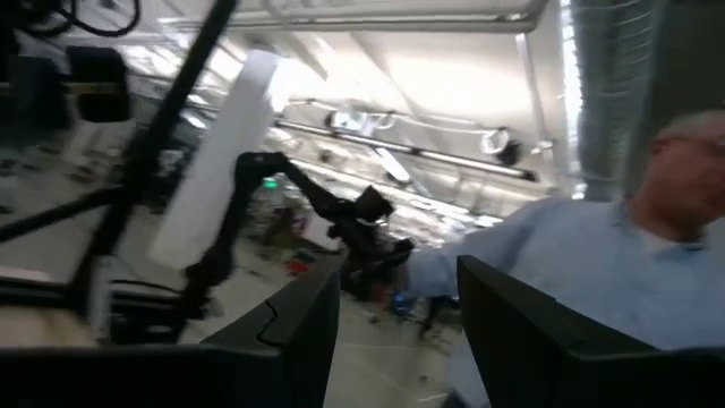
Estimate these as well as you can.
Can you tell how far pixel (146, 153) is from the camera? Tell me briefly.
Around 0.660 metres.
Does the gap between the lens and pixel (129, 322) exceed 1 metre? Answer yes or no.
no
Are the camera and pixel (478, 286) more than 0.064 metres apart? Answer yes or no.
yes
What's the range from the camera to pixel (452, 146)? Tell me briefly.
Estimated at 3.768 metres.
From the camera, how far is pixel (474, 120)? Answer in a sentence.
Its depth is about 3.292 metres.
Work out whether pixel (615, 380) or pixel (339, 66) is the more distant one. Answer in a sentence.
Pixel (339, 66) sits farther back.
